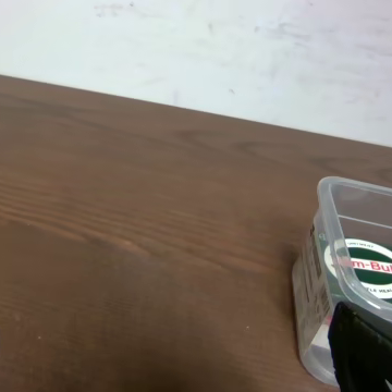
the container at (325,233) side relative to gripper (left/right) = Right
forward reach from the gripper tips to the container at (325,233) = 131 millimetres
